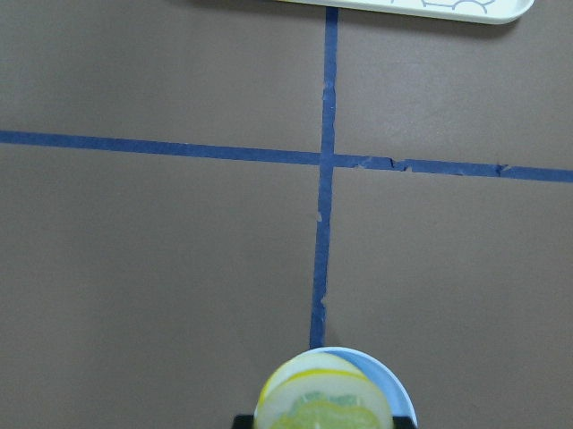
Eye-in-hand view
depth of the spot at (314, 177)
305 millimetres
Which is closest to the camera between the spot at (346, 46) and the spot at (234, 307)?
the spot at (234, 307)
What depth would a depth sensor at the camera report for the spot at (210, 170)?
305 millimetres
How far is the spot at (381, 38) from me, looking through this camera?
329 millimetres
How far does the camera sit from the spot at (252, 188)?
303 millimetres
